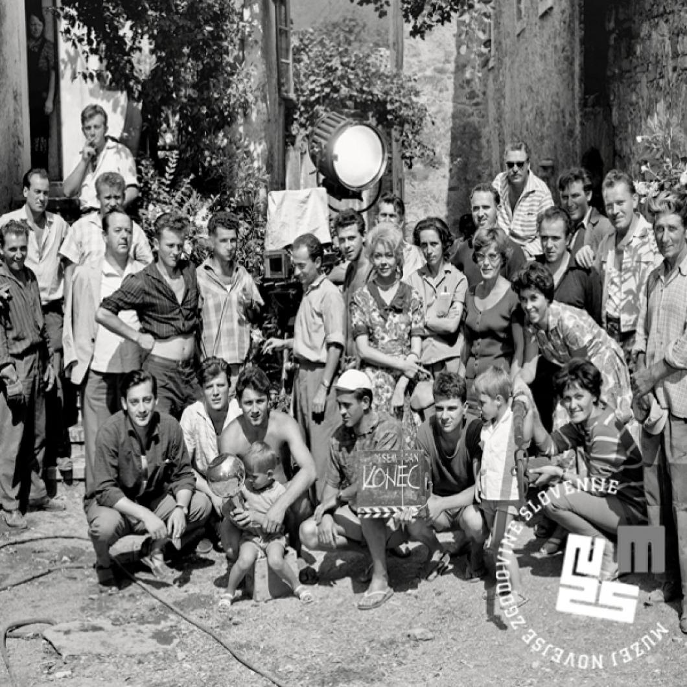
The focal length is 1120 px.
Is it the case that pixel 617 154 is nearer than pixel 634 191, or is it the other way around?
pixel 634 191

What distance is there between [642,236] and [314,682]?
3.11 m

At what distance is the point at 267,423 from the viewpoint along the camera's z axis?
6.05 m

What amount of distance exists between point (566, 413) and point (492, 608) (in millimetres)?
1076

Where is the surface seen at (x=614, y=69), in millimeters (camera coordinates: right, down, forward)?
(2548, -2578, 10516)

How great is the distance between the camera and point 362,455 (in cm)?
549

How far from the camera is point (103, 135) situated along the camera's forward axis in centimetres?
813

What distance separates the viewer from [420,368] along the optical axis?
20.8ft

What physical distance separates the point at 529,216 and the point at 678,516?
319 cm

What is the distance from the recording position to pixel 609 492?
547 cm

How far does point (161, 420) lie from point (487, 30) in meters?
12.3

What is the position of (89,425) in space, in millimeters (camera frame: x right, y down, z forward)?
(-1616, 522, 7129)

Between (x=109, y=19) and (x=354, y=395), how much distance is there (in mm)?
5808

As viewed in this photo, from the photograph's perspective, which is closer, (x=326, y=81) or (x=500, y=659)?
(x=500, y=659)

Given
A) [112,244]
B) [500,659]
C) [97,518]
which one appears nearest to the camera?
[500,659]

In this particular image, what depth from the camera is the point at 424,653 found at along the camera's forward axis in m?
5.06

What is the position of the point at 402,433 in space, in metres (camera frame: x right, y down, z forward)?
(0.30, 0.46, 5.73)

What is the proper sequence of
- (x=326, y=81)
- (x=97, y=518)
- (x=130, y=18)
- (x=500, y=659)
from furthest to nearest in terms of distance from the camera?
(x=326, y=81)
(x=130, y=18)
(x=97, y=518)
(x=500, y=659)

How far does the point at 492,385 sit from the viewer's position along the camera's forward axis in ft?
18.2

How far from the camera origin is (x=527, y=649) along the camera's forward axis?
4945 millimetres

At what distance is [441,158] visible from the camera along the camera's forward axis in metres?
18.4

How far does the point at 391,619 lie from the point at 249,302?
2379mm

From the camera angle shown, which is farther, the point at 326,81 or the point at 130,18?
the point at 326,81
